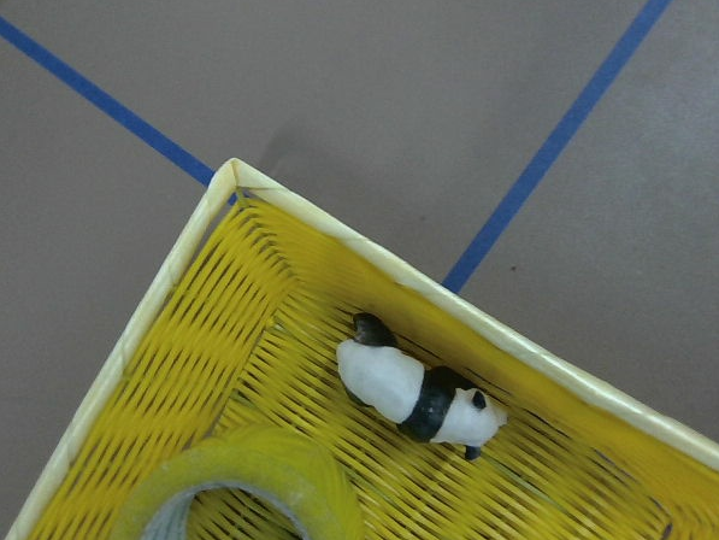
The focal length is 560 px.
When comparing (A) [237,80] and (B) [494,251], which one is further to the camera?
(A) [237,80]

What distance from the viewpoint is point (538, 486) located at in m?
0.273

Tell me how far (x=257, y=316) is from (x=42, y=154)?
174mm

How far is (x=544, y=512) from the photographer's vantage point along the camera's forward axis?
0.883 feet

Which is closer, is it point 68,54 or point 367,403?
point 367,403

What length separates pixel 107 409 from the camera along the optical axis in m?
0.251

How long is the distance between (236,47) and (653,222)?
0.253m

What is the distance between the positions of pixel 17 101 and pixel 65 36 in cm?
5.0

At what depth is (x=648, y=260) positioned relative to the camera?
11.29 inches

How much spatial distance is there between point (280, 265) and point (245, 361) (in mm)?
58

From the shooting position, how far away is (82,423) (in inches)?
9.71

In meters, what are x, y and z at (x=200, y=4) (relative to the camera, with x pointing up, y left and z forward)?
(0.160, 0.096, 0.335)

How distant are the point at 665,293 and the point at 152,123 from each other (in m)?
0.301

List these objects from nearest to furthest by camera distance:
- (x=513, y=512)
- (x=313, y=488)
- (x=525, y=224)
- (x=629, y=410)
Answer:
(x=629, y=410) < (x=313, y=488) < (x=513, y=512) < (x=525, y=224)

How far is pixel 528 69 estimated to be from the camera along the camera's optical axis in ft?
1.001

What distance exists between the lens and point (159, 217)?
0.324 metres

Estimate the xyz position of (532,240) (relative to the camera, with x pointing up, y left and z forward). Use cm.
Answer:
(1.6, -9.2, 29.5)

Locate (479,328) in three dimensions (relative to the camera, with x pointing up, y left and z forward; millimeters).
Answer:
(-24, -49, 224)

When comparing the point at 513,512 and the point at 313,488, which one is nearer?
the point at 313,488

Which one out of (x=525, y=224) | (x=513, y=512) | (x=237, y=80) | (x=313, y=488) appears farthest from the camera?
(x=237, y=80)

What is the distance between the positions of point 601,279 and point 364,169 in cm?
14.0

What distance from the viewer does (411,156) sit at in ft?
1.013

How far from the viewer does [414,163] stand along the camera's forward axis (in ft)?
1.010
